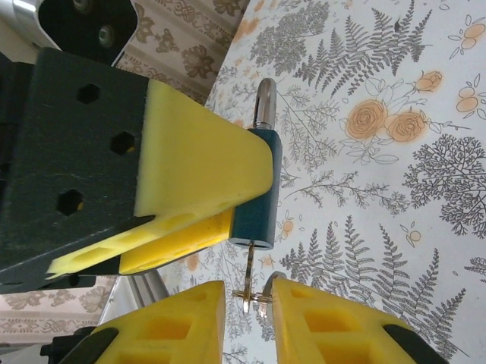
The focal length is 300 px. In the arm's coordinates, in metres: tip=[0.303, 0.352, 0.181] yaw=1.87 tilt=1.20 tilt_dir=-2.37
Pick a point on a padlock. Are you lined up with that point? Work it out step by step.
Padlock: pixel (257, 221)
Going straight down, the gripper lands at: (248, 294)
Error right in the image ≈ 0.018 m
Error up in the image ≈ 0.017 m
Image right, in the arm's axes = (cos(yaw), sin(yaw)) = (cos(1.87), sin(1.87)) = (-0.295, 0.956)
Image up, in the arm's axes = (-sin(yaw), cos(yaw)) = (-0.956, -0.295)
Move = error right × image right + error up × image up = 0.018 × (-0.295, 0.956) + 0.017 × (-0.956, -0.295) = (-0.022, 0.012) m
Goal = tip + move = (0.303, 0.352) + (-0.022, 0.012) = (0.281, 0.364) m
Distance to move = √((-0.022)² + 0.012²) = 0.025 m
Lined up (within 0.02 m)? 0.025 ≥ 0.02, so no
